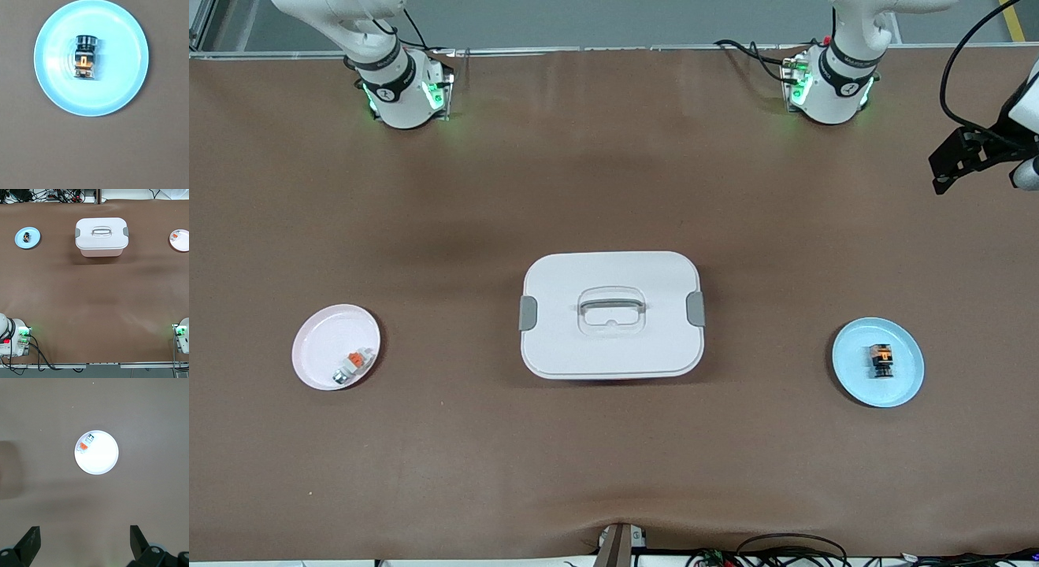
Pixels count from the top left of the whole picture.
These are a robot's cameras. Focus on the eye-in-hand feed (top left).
the orange switch at pixel x=86, y=57 distance from viewpoint	24 in.
the blue plate at pixel x=125, y=89 depth from viewpoint	24 in.
point x=156, y=164 depth estimate	24 in.
point x=177, y=138 camera depth	24 in.
